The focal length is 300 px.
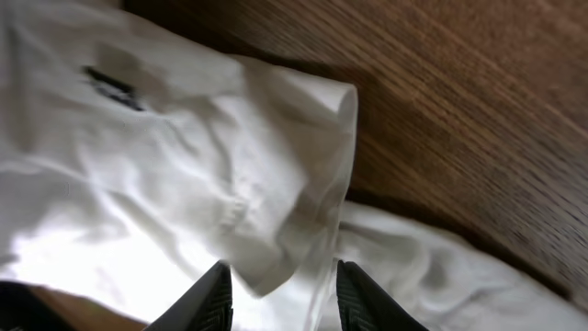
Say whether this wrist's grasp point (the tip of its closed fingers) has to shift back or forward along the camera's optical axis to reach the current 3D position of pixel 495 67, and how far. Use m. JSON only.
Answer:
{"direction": "back", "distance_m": 0.018}

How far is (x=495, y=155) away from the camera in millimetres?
84

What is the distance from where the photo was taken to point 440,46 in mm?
79

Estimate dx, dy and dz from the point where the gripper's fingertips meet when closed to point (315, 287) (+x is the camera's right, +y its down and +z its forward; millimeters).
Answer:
(9, 10, 13)

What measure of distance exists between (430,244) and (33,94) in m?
0.153

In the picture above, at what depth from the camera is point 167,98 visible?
0.324 feet

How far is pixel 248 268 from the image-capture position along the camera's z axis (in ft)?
0.342

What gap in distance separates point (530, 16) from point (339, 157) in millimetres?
59

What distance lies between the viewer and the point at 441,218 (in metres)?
0.097

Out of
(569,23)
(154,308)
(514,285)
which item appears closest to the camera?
(569,23)

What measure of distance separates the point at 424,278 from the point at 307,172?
0.055 metres

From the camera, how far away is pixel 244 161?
0.096m

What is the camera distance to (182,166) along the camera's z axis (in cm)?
10.5

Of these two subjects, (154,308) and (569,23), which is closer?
(569,23)

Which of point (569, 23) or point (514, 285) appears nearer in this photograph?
point (569, 23)

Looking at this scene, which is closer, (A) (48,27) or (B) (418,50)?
(B) (418,50)

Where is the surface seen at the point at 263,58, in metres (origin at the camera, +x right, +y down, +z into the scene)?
(-0.009, -0.034, 0.096)

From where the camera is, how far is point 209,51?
0.095 m

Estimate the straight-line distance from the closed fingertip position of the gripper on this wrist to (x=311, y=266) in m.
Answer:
0.013

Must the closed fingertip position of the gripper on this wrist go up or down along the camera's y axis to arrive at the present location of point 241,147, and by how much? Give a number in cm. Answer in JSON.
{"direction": "up", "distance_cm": 4.0}

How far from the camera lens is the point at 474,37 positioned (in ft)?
0.248

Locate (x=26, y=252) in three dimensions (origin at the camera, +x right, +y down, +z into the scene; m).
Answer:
(-0.121, 0.040, 0.135)

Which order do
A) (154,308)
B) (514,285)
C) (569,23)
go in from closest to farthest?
(569,23) → (514,285) → (154,308)

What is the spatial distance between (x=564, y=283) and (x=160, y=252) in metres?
0.141

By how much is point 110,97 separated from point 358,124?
0.280 feet

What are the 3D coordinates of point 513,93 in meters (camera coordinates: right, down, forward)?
(0.058, -0.019, 0.077)

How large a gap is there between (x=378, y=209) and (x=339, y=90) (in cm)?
4.3
